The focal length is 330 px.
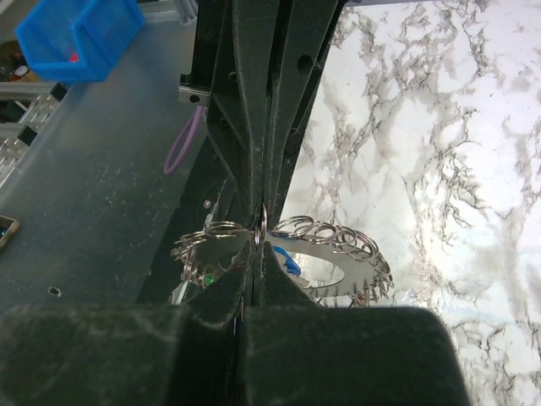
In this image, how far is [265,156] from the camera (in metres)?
0.160

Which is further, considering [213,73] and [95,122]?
[95,122]

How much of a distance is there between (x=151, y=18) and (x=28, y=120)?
1.150 ft

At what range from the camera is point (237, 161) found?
187 millimetres

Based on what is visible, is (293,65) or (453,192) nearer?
(293,65)

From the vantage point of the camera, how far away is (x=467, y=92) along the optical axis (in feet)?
1.469

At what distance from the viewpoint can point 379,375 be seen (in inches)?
1.18

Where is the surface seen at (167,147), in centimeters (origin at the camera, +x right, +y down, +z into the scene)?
(-17.0, -9.3, 53.8)

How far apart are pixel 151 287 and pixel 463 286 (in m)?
0.360

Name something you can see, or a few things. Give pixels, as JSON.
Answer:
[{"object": "flat grey toothed metal keyring", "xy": [329, 269]}]

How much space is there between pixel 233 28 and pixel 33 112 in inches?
28.68

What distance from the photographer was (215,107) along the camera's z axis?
19.2cm

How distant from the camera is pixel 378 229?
0.386 metres

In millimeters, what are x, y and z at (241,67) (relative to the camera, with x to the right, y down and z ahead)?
(-14, -62, 150)

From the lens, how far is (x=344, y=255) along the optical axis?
19.1cm

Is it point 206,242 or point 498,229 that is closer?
point 206,242

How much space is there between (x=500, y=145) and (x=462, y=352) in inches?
9.84

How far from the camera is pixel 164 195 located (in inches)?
19.33
